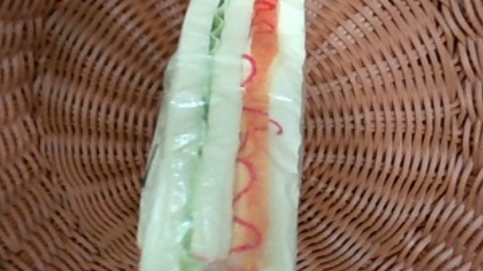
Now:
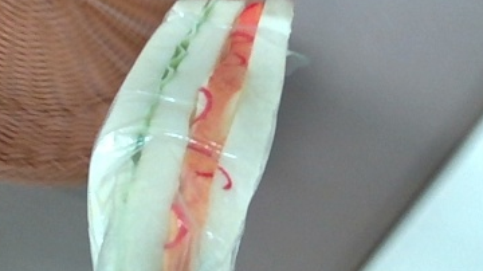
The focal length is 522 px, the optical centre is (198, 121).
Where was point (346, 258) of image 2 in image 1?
out of view
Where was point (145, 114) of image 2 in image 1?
moved
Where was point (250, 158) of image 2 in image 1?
moved
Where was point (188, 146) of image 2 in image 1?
moved
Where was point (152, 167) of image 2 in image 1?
moved
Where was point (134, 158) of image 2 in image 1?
moved
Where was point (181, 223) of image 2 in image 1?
moved
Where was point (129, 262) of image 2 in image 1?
moved
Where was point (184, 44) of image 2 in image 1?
moved
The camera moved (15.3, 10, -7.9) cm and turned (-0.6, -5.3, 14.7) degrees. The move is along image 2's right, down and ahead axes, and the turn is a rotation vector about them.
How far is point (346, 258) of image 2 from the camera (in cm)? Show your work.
In image 1: out of view, so can't triangulate
Depth by eye ≈ 39.8 cm
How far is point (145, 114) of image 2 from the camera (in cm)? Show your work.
In image 1: it moved, so can't triangulate
Depth by eye ≈ 14.8 cm
